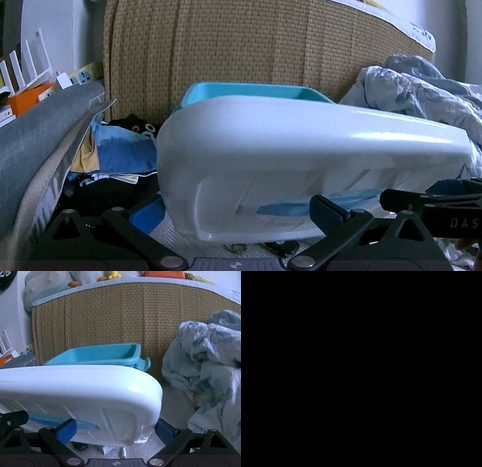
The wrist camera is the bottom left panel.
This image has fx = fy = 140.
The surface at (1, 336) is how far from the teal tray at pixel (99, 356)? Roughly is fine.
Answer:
0.67 m
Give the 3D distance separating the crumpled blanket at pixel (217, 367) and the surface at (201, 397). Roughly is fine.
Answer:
0.12 m
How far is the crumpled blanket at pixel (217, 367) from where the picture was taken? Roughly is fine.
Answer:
0.24 m
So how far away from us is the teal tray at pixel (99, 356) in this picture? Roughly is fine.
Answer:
0.47 m
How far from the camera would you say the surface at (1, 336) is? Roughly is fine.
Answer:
0.59 m
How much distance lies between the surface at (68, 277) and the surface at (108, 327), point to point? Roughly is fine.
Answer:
0.38 m
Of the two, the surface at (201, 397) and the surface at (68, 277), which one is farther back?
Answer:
the surface at (68, 277)
